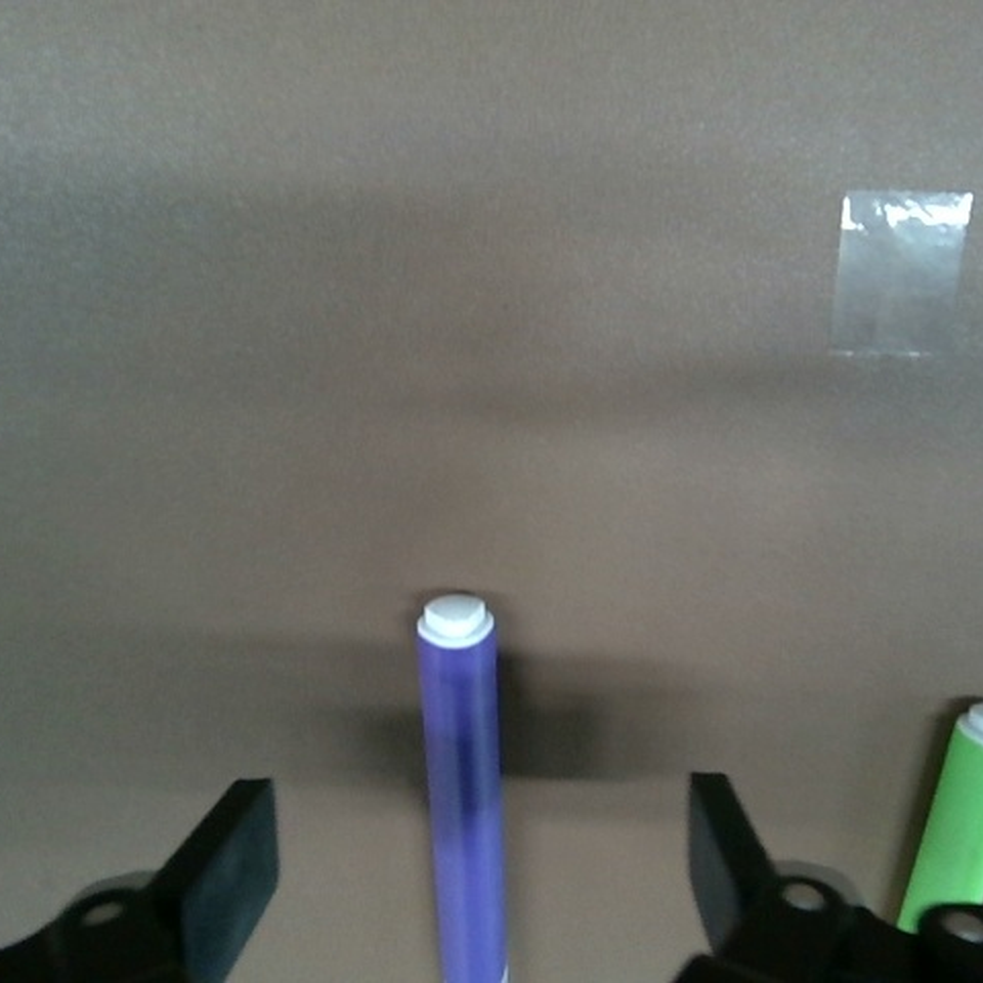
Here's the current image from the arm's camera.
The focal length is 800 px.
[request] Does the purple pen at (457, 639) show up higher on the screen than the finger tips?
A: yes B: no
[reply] A
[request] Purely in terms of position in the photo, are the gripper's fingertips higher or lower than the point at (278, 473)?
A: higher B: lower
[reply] B
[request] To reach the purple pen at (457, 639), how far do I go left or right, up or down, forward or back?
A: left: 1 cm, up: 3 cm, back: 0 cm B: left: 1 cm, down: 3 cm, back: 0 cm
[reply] A
